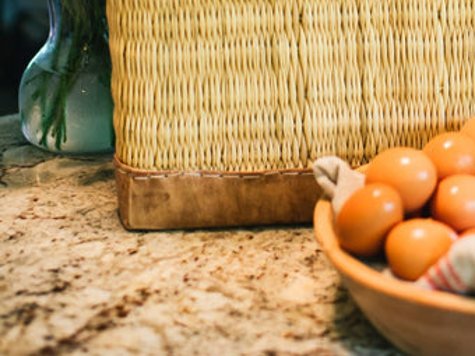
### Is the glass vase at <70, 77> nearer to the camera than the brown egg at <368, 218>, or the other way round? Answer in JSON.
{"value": "brown egg"}

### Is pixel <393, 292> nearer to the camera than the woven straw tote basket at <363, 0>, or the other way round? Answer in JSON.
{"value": "pixel <393, 292>"}

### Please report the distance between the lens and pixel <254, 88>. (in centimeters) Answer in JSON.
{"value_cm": 113.9}

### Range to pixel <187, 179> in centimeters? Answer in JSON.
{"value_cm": 114.9}

